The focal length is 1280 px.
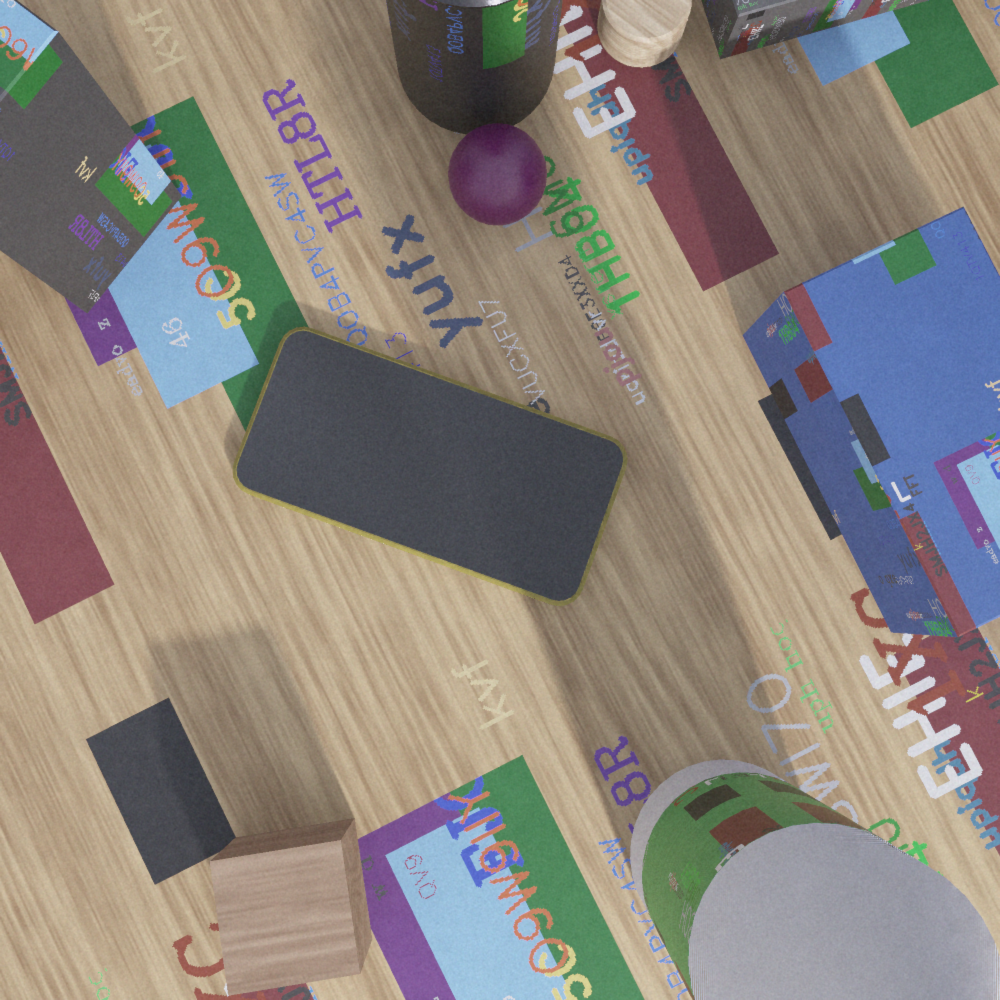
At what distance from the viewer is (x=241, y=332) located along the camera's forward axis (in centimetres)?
52.7

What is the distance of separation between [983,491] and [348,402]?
24.4 cm

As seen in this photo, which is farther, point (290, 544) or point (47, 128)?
point (290, 544)

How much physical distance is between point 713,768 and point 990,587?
0.124 metres

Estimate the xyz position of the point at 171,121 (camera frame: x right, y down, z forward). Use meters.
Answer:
(-0.138, -0.159, 0.534)

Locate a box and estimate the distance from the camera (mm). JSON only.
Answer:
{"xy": [901, 417], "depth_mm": 450}

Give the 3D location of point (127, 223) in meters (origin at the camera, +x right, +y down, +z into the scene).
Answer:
(-0.147, -0.109, 0.503)

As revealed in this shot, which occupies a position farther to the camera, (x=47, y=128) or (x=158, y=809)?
(x=158, y=809)

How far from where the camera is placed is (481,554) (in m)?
0.512

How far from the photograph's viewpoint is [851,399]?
0.450 m

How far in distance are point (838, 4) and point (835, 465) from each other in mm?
189

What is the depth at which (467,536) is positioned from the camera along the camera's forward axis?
1.682ft

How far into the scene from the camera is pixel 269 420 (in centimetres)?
51.6

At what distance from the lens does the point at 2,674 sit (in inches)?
20.27

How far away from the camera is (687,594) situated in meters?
0.520

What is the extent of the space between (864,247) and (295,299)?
238 mm

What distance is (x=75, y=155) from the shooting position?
43.4 cm

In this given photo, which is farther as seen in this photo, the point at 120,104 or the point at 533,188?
the point at 120,104

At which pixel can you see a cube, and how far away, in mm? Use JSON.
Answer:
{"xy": [291, 906], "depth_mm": 461}
